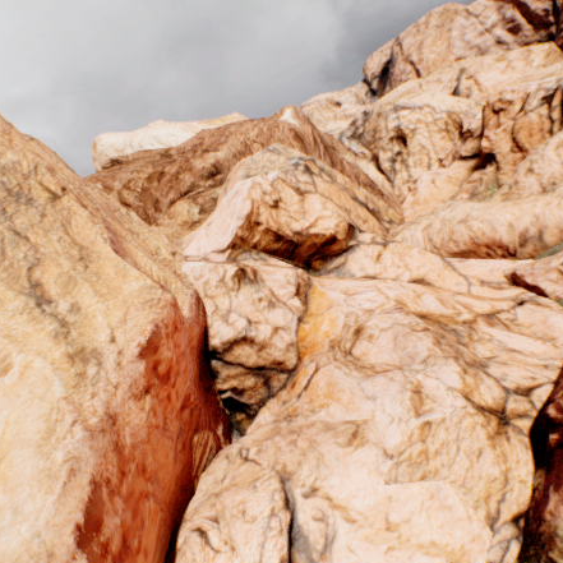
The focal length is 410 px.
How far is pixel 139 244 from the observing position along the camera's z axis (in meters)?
12.7

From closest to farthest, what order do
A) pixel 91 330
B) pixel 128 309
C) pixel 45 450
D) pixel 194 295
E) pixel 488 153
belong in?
pixel 45 450 < pixel 91 330 < pixel 128 309 < pixel 194 295 < pixel 488 153

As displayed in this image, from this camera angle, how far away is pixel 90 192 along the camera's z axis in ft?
41.2

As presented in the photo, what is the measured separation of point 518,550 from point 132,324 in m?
8.39

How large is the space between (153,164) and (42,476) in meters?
20.5

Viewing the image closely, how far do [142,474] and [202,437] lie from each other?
368 cm

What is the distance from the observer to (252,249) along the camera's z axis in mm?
14655

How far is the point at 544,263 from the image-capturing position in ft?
43.6

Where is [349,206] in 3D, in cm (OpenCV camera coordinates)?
(283, -317, 1788)

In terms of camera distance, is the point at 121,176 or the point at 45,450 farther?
the point at 121,176

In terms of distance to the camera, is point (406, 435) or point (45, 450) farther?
point (406, 435)

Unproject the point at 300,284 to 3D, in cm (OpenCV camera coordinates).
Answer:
(61, 12, 1382)

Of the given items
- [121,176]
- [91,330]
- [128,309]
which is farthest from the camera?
[121,176]

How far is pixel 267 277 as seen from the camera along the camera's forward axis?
45.1 feet

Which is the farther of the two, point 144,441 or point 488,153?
point 488,153

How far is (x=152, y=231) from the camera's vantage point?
51.7 ft

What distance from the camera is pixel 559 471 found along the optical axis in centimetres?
767

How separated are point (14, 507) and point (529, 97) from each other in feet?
129

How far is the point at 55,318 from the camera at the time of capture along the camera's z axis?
23.2ft

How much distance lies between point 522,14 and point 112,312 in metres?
102

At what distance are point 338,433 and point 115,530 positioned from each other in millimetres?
5311

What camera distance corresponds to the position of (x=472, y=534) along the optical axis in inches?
309

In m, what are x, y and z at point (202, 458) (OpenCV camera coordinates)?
(-2.12, 4.73, 10.49)
